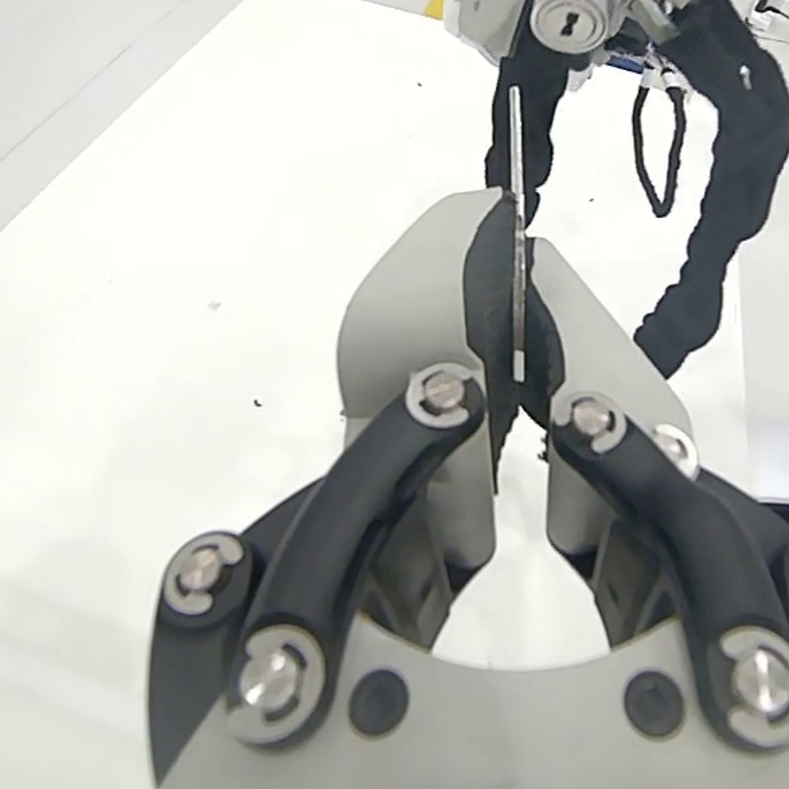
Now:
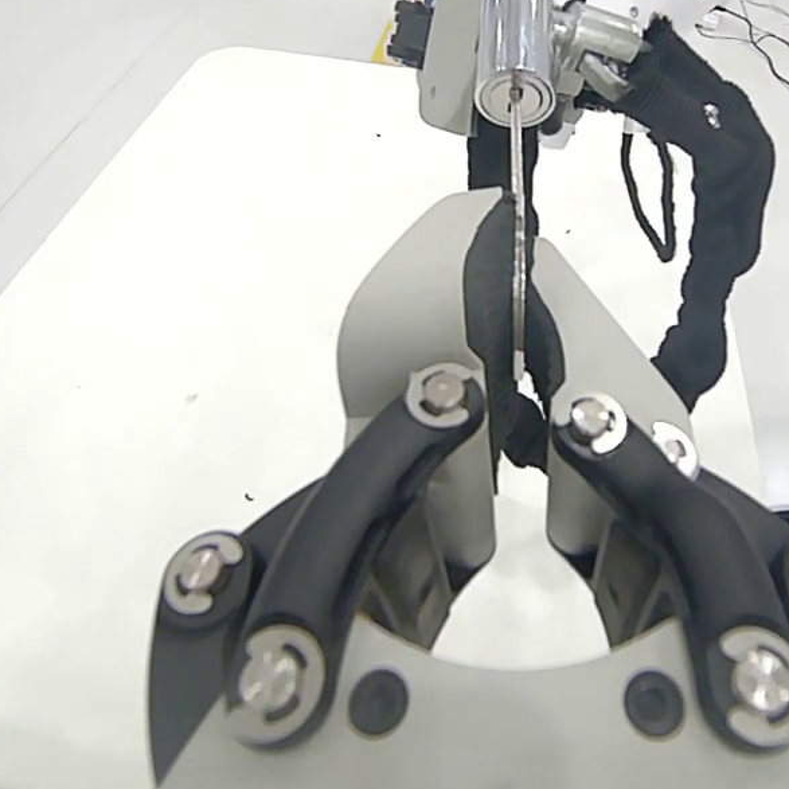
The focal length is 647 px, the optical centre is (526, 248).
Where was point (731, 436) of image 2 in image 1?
[717, 407]
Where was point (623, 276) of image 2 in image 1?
[639, 248]
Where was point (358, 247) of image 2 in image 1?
[387, 188]
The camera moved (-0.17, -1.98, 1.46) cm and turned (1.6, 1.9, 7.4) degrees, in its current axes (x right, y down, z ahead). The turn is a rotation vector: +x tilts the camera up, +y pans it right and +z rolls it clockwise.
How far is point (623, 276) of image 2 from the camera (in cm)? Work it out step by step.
In image 1: (639, 248)
Lens distortion: small
With the camera's turn undone = (639, 248) rotated by (-1.6, -1.9, -7.4) degrees = (617, 253)
Disparity in y = 253 - 276 = -23 px
Pixels from centre = 253 - 248 = 5 px
Depth = (focal length * move down - pixels from centre * move ahead) / disparity = (647 * (-1.98) - 5 * 1.46) / (-23) = (-1281.06 - 7.3) / (-23) = -1288.36 / (-23) = 56.0 cm
